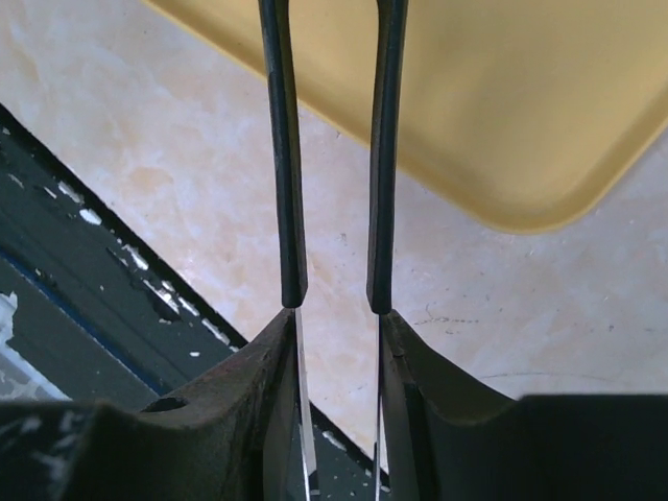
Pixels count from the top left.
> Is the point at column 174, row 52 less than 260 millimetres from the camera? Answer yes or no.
Yes.
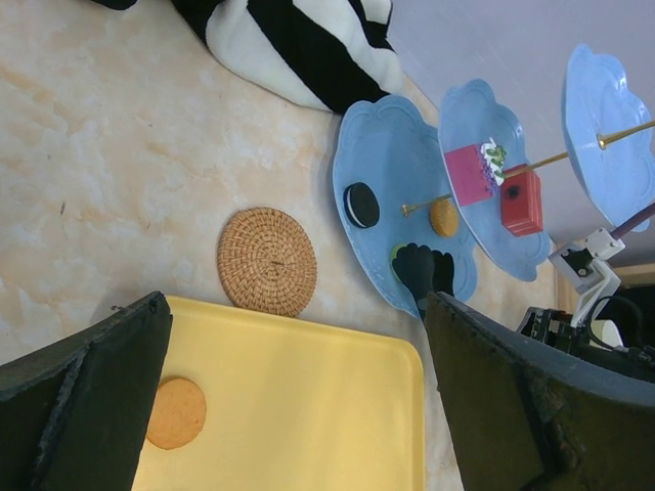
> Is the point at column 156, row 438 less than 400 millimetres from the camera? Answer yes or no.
Yes.
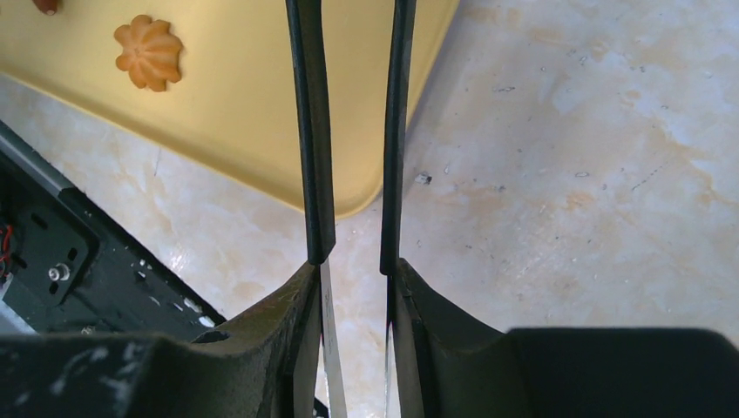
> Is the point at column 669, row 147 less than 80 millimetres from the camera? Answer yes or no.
No.
